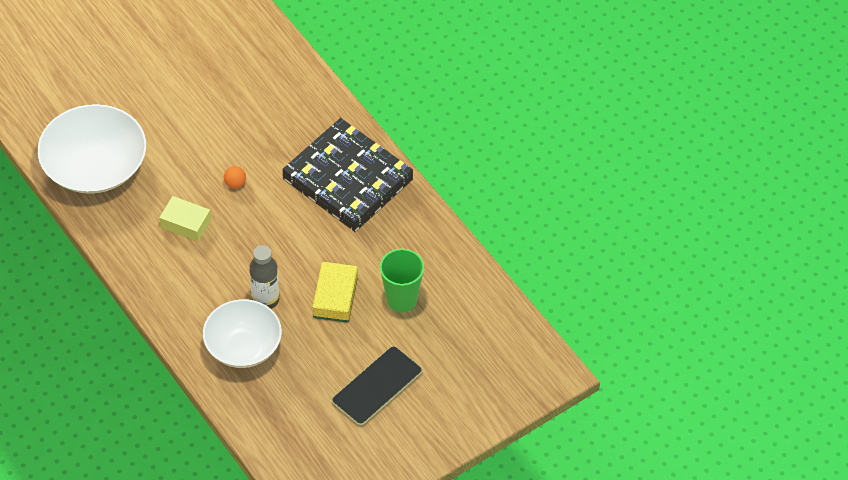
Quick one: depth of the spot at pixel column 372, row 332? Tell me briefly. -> Estimated at 14.6 ft.
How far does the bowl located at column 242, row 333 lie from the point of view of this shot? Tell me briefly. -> About 14.6 ft from the camera.
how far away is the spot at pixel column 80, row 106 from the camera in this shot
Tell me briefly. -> That's 15.3 ft.
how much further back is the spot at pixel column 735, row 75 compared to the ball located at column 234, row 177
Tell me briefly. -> About 4.0 ft.
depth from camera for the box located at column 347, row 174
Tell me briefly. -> Somewhere near 15.1 ft.
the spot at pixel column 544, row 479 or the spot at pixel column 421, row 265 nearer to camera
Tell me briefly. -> the spot at pixel column 421, row 265
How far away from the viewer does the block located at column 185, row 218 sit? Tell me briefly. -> 14.9 ft, roughly.
